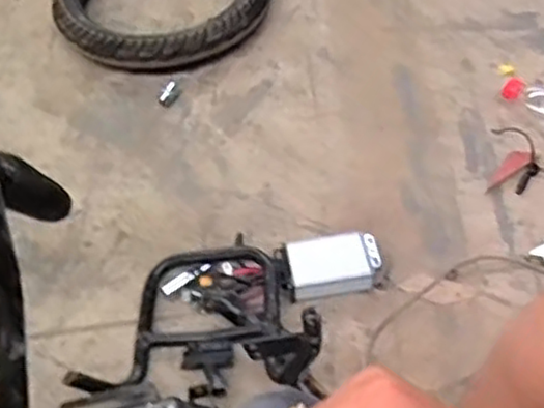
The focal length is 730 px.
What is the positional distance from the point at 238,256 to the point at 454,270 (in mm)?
271

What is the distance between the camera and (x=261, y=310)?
0.89m

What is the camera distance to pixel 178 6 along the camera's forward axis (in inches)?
50.37

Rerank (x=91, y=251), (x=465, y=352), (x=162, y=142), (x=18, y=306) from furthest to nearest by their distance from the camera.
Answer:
(x=162, y=142)
(x=91, y=251)
(x=465, y=352)
(x=18, y=306)

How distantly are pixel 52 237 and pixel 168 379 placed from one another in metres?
0.27

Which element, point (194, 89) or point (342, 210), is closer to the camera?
point (342, 210)

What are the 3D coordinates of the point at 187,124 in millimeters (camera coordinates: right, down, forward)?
(-128, -120, 1100)

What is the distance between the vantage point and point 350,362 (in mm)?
849

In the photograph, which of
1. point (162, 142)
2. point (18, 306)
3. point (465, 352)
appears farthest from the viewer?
point (162, 142)

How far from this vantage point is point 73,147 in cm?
107.7

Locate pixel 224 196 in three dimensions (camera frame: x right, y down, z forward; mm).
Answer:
(-66, -11, 1018)

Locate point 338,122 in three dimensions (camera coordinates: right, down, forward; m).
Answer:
(0.099, -0.121, 1.083)

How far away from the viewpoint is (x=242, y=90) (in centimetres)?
114.0

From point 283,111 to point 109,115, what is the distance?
26.6cm

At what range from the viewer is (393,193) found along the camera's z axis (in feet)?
3.27

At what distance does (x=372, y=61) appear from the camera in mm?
1164

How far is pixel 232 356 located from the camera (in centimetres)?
85.3

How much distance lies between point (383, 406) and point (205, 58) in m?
0.98

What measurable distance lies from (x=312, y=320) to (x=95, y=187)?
48.0cm

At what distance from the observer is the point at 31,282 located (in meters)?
0.94

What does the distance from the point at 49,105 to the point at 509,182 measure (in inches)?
27.63

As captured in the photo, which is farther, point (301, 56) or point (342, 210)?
point (301, 56)
